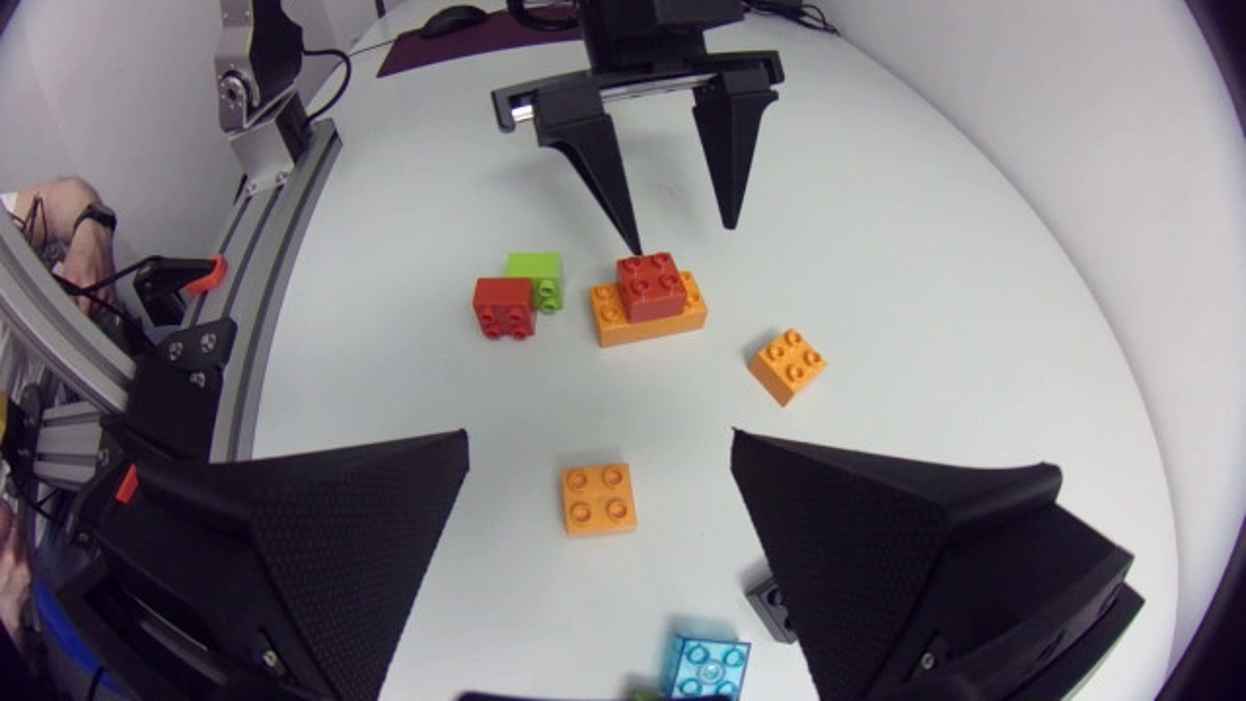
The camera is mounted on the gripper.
true width of the loose orange brick at (598, 495) - 3.2 cm
